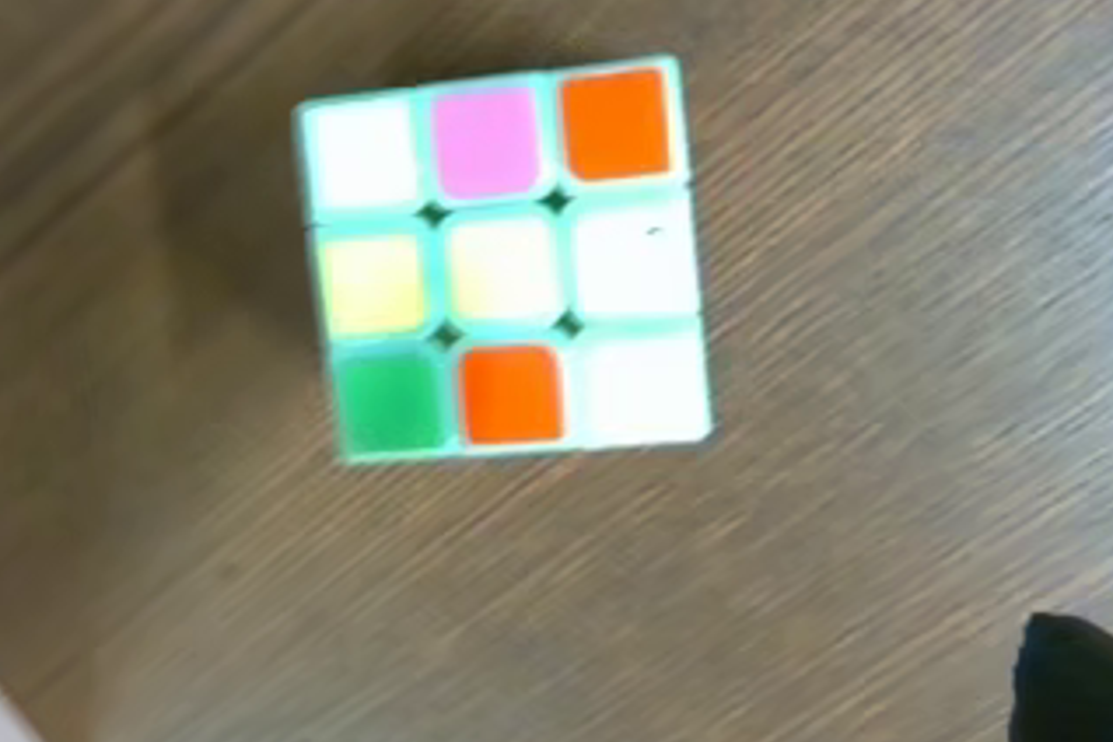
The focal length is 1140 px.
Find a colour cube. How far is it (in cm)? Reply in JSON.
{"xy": [498, 187], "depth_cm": 16.5}
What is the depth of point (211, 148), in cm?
23.2
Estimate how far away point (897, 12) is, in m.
0.20
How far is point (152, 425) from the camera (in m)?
0.24
